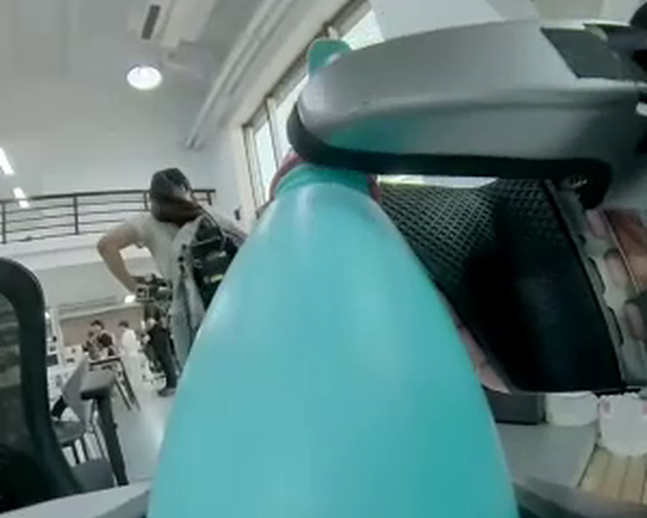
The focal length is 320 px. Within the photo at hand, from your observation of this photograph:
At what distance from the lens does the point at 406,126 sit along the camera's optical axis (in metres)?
0.067

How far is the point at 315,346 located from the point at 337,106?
52 millimetres

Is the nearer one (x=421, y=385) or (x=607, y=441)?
(x=421, y=385)

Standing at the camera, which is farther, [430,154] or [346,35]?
[346,35]

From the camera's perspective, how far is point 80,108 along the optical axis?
4.260 meters

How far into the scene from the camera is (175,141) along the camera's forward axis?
531.4 centimetres

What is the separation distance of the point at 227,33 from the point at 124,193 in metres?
2.841

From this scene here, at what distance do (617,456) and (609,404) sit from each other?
0.908ft

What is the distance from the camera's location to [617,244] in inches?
3.56

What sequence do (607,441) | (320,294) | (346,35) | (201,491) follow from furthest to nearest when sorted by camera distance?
(346,35), (607,441), (320,294), (201,491)

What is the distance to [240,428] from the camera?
0.061 metres

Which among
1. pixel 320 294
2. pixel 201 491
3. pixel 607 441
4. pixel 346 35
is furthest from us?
pixel 346 35

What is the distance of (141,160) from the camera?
4964mm

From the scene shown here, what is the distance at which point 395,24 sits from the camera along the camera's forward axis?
9.058 ft

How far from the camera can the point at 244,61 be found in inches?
171.78

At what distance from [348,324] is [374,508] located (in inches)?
1.54

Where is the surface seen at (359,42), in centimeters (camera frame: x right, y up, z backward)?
(41.4, 268.4, -376.0)

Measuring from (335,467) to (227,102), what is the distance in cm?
575.1

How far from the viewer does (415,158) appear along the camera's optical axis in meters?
0.073

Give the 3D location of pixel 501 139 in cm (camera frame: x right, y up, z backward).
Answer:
(3.9, 2.8, -6.7)

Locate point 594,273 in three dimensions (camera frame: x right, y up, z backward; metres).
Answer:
(0.093, -0.001, -0.093)

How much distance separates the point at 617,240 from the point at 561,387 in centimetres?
5.5

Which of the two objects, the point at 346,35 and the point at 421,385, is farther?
the point at 346,35
